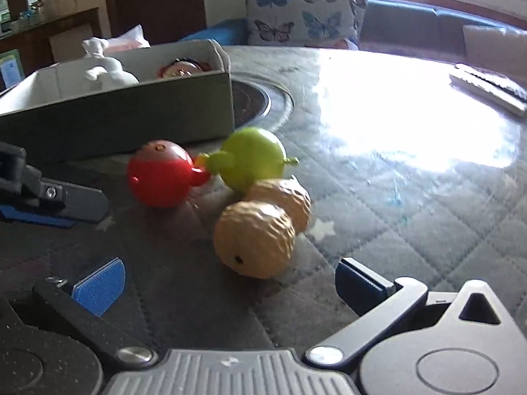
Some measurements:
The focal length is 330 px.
Input: Is the breadth of the red round toy at [163, 173] smaller than 10cm?
Output: yes
Input: please estimate depth for the red round toy at [163, 173]
Use cm.
Output: 21.5cm
Input: How far apart are the red round toy at [163, 173] and the green toy at [252, 153] in real space, point to point? Use cm.
Output: 6.1cm
